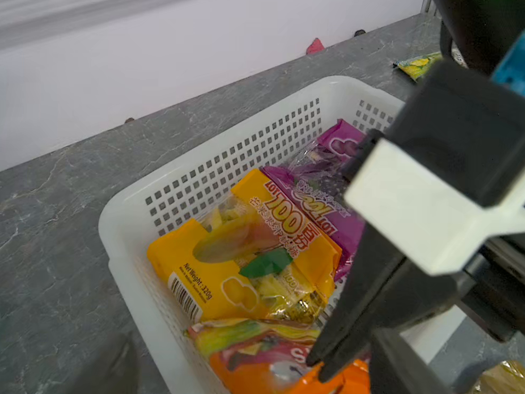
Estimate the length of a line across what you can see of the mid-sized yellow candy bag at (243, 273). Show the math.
Actual size ≈ 13.9 cm
Edges: (188, 314), (314, 222)
Apparent size = √((314 - 188)² + (314 - 222)²) = 156 px
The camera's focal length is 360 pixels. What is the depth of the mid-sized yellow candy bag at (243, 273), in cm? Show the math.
Depth = focal length × actual size / apparent size = 360 × 13.9 / 156 = 32.1 cm
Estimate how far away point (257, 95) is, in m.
0.640
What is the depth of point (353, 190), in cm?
10.1
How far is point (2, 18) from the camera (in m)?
0.448
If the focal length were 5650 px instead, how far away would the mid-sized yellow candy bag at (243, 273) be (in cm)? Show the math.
Depth = focal length × actual size / apparent size = 5650 × 13.9 / 156 = 503.4 cm
